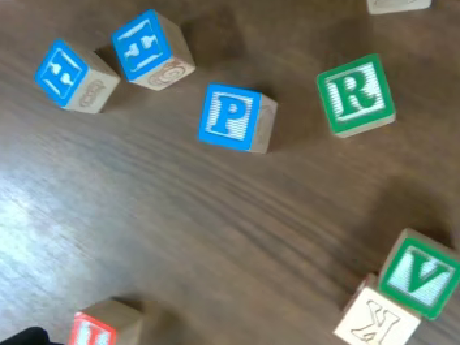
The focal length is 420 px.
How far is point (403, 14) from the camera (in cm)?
22.0
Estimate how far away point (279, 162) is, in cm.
24.5
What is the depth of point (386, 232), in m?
0.230
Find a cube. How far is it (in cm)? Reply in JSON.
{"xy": [150, 43], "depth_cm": 23.0}
